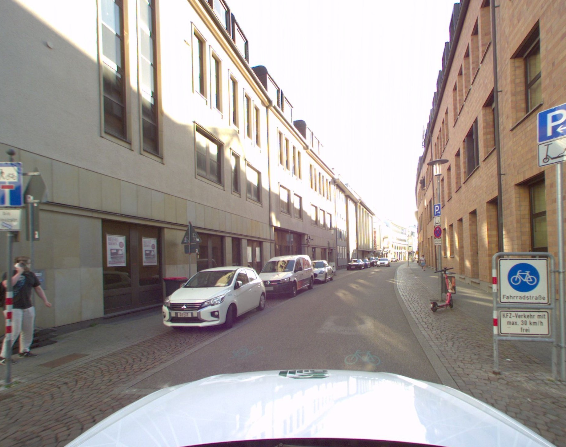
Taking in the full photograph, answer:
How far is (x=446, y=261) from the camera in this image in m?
21.8

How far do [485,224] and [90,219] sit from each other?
13606 millimetres

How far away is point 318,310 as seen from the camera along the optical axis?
8586mm

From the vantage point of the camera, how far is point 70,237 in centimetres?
731

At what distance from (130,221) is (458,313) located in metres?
9.64

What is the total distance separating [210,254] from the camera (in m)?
13.3

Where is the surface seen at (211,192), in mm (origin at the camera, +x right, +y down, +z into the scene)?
(-3102, -1309, 13488)

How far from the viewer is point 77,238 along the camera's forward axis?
24.5 feet

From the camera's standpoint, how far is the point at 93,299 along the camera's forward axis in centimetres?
764

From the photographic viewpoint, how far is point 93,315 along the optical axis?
24.9 feet

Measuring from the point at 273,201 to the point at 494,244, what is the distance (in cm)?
1336

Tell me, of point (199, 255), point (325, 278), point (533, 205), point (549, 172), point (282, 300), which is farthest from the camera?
point (325, 278)

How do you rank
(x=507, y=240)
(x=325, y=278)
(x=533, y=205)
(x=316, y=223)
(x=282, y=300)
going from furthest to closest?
(x=316, y=223)
(x=325, y=278)
(x=282, y=300)
(x=507, y=240)
(x=533, y=205)

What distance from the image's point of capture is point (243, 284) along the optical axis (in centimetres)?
798

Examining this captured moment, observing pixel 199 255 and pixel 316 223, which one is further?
pixel 316 223

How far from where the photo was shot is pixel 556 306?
6.65 metres

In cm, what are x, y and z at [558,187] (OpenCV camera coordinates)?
(639, -83, 670)

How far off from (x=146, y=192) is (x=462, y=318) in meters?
9.67

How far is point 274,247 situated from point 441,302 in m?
13.7

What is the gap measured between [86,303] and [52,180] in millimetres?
2917

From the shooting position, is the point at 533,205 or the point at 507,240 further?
the point at 507,240

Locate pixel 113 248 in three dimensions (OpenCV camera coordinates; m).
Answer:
(-4.72, 0.73, 8.58)
